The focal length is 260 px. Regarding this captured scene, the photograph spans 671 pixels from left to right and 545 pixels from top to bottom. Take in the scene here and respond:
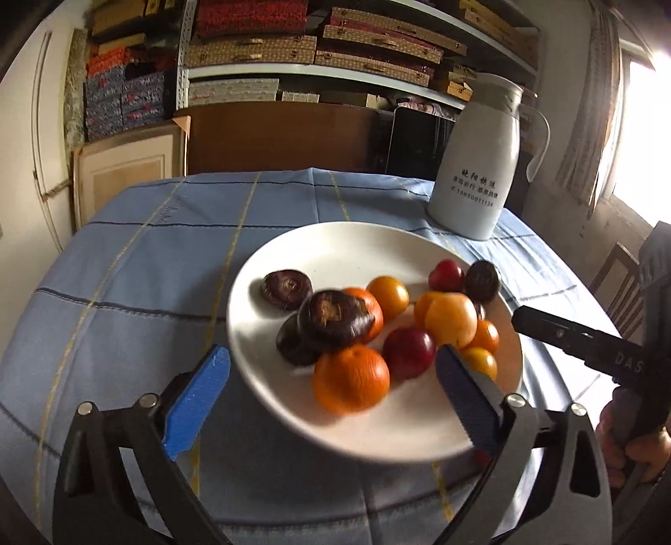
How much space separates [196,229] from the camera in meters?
0.314

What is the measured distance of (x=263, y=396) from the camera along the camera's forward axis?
12.7 centimetres

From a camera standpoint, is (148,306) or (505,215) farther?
(505,215)

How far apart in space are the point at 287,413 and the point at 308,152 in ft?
3.548

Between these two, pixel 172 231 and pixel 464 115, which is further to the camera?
pixel 464 115

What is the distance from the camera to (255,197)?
408 millimetres

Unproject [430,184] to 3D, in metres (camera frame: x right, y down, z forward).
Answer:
(0.248, -0.229, 0.584)

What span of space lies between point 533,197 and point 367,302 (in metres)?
1.626

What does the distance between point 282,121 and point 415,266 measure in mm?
941

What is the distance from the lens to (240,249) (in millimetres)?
292

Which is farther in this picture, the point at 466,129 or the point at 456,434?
the point at 466,129

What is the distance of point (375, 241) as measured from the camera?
0.299 m

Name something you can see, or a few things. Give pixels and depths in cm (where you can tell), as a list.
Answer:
- white plate [268,390]: 13.6 cm
- orange [351,377]: 13.3 cm
- white jug [482,167]: 33.5 cm
- dark water chestnut [335,320]

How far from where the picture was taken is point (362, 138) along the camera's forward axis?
102.0 centimetres

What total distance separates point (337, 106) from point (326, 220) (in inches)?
32.99

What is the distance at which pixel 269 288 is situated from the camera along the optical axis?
0.203m

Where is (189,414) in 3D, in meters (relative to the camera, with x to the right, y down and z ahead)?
(-0.049, 0.048, 0.070)

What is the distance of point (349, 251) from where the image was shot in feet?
0.946
